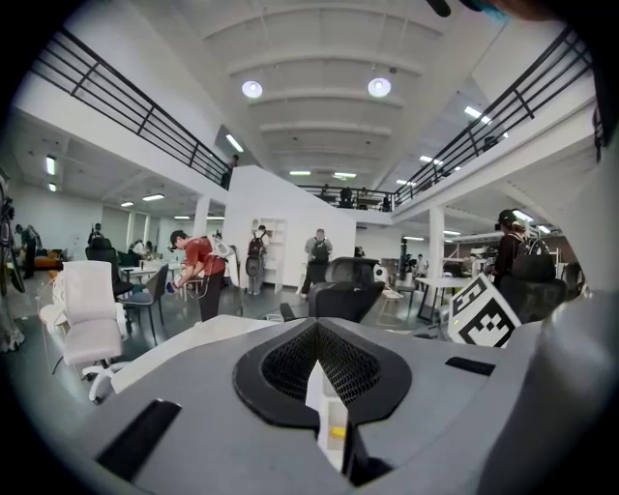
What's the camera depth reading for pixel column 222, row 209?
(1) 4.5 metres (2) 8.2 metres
(1) 4.5 metres
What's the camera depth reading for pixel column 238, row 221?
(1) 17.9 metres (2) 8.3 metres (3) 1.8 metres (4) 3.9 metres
(4) 3.9 metres
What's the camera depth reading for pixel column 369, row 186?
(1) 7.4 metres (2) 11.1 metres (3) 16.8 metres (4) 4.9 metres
(1) 7.4 metres
